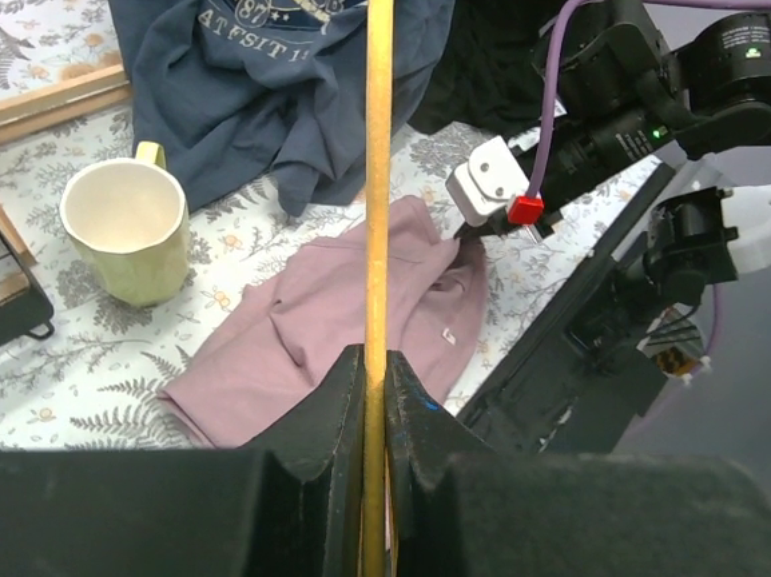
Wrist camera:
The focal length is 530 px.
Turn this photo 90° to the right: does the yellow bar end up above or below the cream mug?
Below
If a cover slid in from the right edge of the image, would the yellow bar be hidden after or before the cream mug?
Before
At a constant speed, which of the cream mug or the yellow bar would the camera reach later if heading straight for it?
The cream mug
